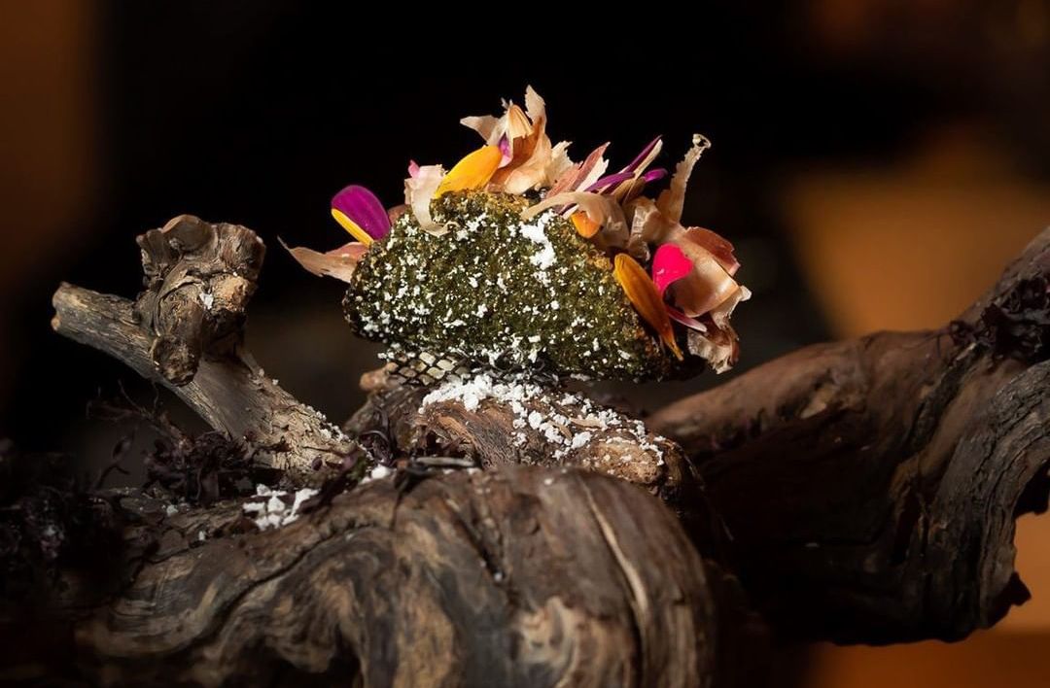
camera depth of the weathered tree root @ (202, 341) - 0.294 metres
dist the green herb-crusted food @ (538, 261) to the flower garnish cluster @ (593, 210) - 0.012 metres
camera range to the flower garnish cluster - 0.288 metres
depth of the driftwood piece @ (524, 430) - 0.291 metres
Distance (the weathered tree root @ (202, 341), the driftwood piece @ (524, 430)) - 0.054 metres
